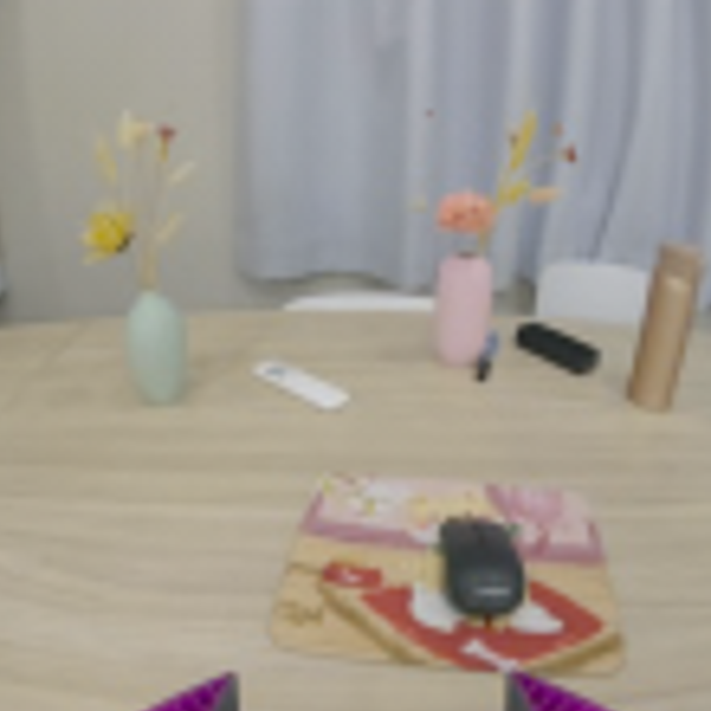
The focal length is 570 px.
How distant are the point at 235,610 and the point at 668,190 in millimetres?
1376

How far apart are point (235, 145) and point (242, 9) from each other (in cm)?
33.3

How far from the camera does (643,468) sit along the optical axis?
1.775 feet

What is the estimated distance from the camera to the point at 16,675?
0.988 feet

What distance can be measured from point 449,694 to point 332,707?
0.076 meters

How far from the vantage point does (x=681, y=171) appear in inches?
48.04

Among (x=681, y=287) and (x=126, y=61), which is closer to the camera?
(x=681, y=287)

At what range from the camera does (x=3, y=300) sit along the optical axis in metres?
1.325

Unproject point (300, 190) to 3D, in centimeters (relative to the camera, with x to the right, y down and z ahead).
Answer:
(-12.1, -36.9, 121.3)

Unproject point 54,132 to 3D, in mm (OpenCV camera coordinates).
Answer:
(-721, -583, 1157)

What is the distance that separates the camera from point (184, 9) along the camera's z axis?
3.482 ft

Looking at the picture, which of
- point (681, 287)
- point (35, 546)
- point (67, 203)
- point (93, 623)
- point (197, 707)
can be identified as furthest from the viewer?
point (67, 203)

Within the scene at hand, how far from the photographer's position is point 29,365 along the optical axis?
0.780 m

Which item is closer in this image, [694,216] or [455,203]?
[455,203]

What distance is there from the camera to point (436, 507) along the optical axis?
48.0 cm

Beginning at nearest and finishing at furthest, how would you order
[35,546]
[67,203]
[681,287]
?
1. [35,546]
2. [681,287]
3. [67,203]

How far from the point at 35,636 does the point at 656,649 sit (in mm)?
469

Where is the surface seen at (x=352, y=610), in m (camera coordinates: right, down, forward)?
(-0.003, 0.180, 0.374)

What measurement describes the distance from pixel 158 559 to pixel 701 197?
143.7cm

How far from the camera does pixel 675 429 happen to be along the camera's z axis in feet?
2.024

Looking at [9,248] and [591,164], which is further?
[9,248]

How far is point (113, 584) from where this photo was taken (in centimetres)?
39.1

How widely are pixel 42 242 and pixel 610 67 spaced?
4.686ft
